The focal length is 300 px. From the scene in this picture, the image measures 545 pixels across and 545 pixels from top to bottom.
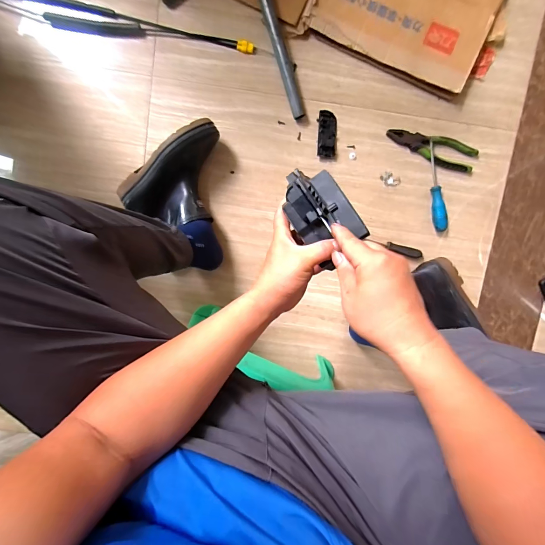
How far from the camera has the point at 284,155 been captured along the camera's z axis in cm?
66.9

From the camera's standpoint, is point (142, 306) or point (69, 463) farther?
point (142, 306)

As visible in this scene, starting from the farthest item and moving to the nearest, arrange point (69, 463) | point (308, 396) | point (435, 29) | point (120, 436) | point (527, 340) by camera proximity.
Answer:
point (527, 340), point (435, 29), point (308, 396), point (120, 436), point (69, 463)

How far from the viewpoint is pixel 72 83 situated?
0.63m

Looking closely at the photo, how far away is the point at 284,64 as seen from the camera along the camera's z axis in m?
0.62

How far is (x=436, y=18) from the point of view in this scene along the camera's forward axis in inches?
24.55

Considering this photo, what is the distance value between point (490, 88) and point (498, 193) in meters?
0.22

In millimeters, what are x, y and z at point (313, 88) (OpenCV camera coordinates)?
(86, -398, 652)

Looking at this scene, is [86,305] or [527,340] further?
[527,340]

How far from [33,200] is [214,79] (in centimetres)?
51.1

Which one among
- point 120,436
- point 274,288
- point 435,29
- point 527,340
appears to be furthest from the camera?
point 527,340

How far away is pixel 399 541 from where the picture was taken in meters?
0.32

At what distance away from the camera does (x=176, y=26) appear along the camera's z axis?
634mm

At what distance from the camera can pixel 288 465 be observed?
1.044ft

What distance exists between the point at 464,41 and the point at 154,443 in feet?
2.89

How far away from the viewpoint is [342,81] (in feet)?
2.14

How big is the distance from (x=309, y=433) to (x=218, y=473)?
0.427 ft

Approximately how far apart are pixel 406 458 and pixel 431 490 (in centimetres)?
3.4

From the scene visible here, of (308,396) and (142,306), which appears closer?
(142,306)

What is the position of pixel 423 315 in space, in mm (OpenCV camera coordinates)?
(135, 39, 277)

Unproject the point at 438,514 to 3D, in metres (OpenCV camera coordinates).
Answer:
(0.168, 0.248, 0.314)

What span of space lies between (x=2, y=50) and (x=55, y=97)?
169 mm

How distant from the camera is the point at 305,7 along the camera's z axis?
61.5 cm
